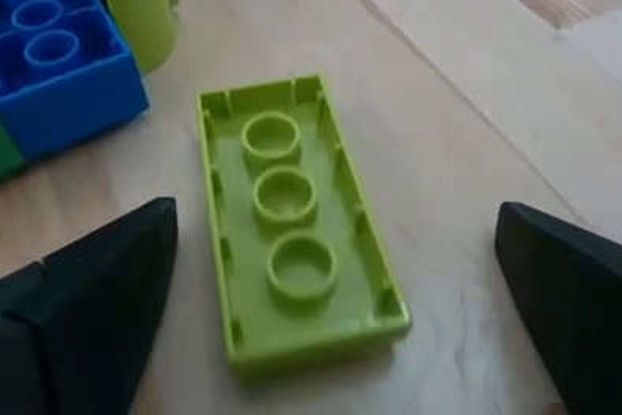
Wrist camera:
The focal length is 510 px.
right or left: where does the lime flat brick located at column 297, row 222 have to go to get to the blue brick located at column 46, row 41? left
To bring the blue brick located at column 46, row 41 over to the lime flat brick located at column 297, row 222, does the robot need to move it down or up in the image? down
